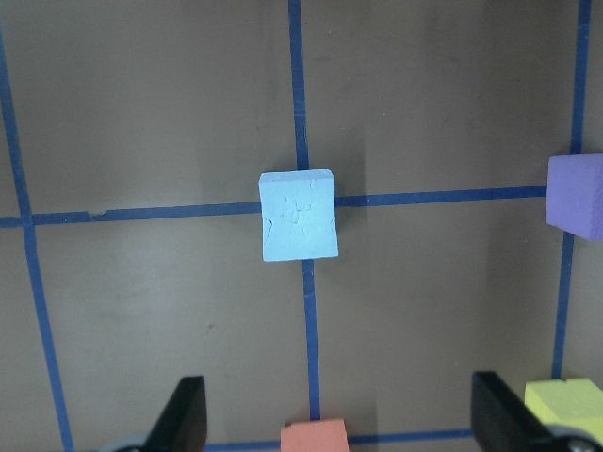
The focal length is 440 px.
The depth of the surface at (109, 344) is 40.7 cm.
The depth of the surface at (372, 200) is 38.4 cm.
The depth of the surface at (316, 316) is 40.6 cm.
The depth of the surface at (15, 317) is 39.9 cm.
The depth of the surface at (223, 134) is 36.9 cm.
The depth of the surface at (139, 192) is 37.7 cm.
